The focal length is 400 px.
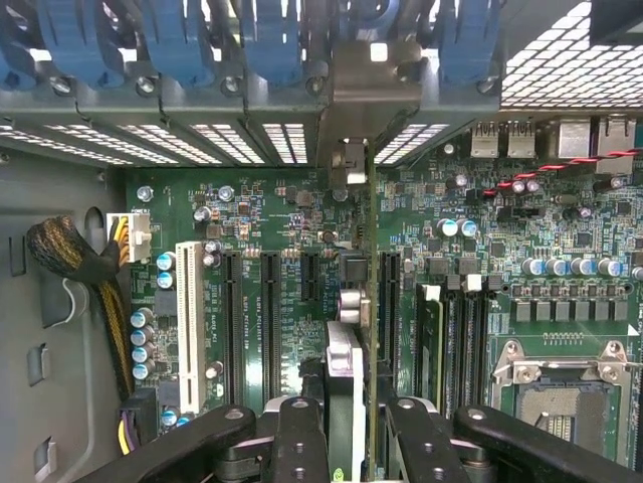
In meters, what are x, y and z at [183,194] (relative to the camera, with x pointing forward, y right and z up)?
(0.203, -0.071, 0.027)

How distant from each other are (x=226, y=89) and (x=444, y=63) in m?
0.05

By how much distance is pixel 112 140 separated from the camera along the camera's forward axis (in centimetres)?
13.2

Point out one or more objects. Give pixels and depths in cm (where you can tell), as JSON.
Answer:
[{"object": "motherboard", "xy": [251, 231], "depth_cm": 20.5}, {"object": "empty processor socket", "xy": [562, 401], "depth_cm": 21.2}, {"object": "gpu", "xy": [344, 352]}]

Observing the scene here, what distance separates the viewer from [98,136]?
12.3 cm

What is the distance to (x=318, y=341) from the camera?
209 millimetres

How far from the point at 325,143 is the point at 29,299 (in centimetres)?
12.3

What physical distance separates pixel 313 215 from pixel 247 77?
11.6 centimetres

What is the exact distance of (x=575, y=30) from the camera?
0.321 ft

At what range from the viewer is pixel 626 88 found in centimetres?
14.3

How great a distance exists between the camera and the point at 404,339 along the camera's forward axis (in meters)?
0.21

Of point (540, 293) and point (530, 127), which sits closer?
point (530, 127)

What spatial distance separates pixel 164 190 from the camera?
0.20 metres

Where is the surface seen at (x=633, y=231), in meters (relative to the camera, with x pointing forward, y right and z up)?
(0.208, 0.166, 0.008)

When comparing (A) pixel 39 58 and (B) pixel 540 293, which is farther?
(B) pixel 540 293

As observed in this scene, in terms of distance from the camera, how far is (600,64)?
121 millimetres

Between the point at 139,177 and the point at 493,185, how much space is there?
18.3 cm

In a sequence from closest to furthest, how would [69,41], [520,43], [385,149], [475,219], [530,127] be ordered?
[69,41], [520,43], [385,149], [530,127], [475,219]
